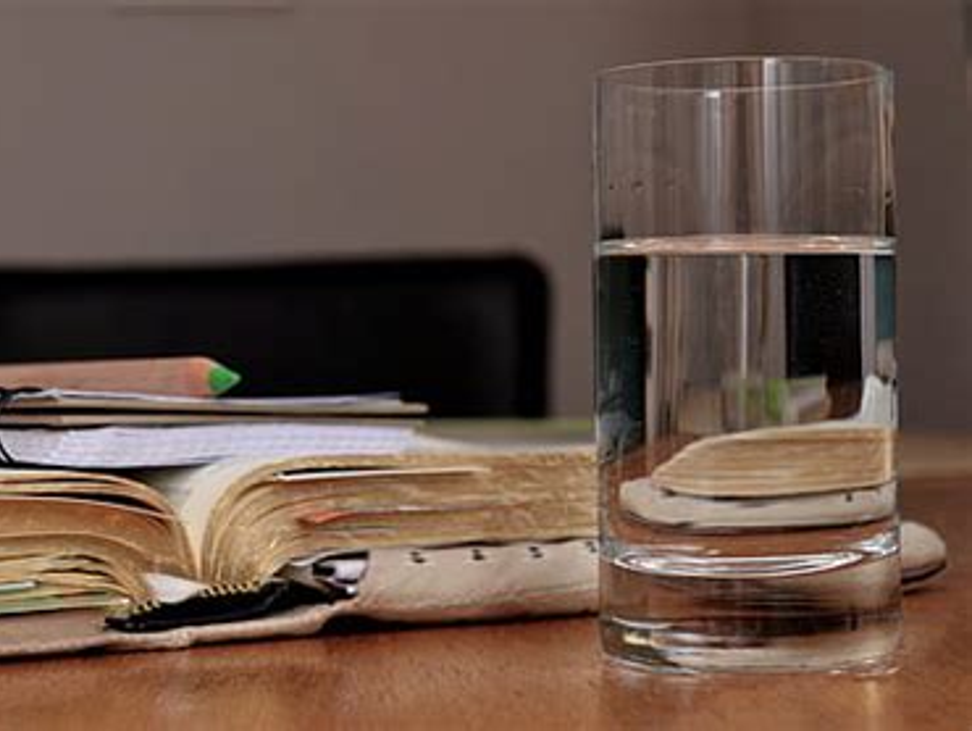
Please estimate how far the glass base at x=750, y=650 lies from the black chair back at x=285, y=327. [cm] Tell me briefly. Roughly 132.3 centimeters.
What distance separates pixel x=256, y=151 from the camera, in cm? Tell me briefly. Somewhere near 230.5 centimeters.
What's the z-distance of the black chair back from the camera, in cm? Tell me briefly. Roughly 201.9 centimeters from the viewpoint.
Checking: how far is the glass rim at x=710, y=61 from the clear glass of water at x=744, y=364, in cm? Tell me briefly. Roughly 7.2 centimeters in a straight line.
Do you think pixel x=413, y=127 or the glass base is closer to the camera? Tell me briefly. Closer: the glass base
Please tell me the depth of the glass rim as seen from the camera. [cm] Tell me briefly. Roughly 71.4 centimeters from the viewpoint.
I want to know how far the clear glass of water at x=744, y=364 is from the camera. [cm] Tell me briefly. Maybe 70.7 centimeters.
